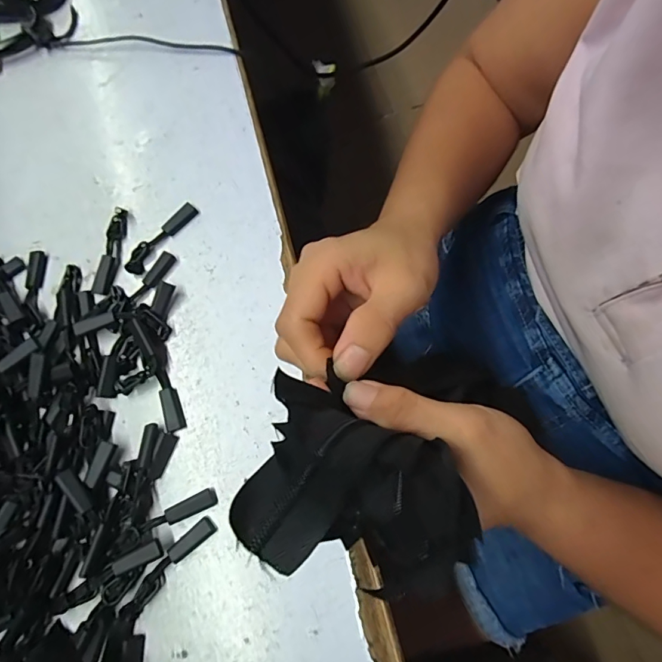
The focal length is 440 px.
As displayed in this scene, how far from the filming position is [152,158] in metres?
0.290

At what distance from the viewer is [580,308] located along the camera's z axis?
0.225 meters

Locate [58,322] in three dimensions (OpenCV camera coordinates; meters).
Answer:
(-0.159, -0.005, 0.259)

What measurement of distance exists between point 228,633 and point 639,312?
0.245 metres

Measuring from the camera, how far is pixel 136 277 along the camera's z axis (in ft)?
0.871

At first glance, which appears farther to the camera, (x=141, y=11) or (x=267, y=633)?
(x=141, y=11)

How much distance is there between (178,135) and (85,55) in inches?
3.78

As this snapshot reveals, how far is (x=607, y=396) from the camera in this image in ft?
0.732

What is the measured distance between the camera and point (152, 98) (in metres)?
0.300

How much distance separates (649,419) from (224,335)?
220 mm

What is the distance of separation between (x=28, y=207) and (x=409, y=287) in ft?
0.819

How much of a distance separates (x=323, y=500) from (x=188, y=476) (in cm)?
14.1

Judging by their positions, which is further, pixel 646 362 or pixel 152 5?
pixel 152 5

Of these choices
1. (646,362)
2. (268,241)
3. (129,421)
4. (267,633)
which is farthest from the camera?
(268,241)

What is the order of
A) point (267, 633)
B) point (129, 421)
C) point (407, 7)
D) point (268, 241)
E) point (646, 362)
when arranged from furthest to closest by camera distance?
point (407, 7), point (268, 241), point (129, 421), point (267, 633), point (646, 362)

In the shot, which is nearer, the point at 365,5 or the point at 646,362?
the point at 646,362

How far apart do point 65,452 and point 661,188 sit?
31.3 cm

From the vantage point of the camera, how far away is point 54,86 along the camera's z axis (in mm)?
309

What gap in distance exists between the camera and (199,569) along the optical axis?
0.226 metres

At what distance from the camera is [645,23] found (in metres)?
0.172

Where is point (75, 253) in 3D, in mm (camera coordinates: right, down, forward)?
(-158, -48, 274)

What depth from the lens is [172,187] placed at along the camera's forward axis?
28.4cm

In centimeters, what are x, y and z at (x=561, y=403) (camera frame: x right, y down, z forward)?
(15.1, 4.8, 29.0)
